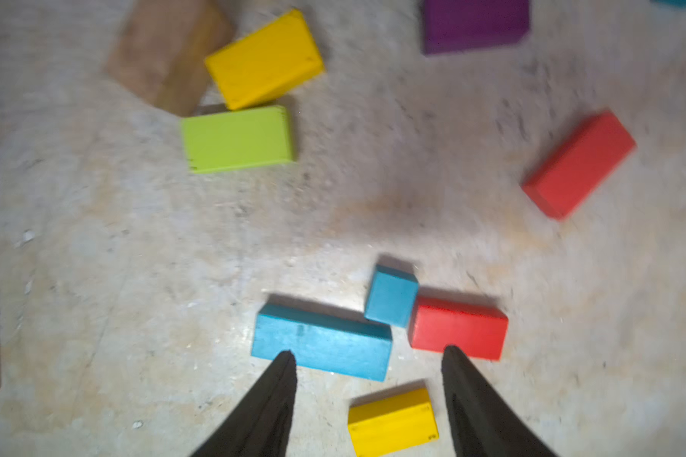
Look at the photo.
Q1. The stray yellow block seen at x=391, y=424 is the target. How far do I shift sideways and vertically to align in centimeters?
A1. Right 1.5 cm / down 10.3 cm.

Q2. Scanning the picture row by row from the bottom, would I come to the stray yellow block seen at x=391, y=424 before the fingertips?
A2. Yes.

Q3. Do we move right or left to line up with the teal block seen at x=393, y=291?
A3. Right.

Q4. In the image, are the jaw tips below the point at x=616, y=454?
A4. No.

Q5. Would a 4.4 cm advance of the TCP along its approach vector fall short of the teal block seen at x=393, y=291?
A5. Yes.

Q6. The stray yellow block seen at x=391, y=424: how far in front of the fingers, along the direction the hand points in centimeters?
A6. 3.7 cm.

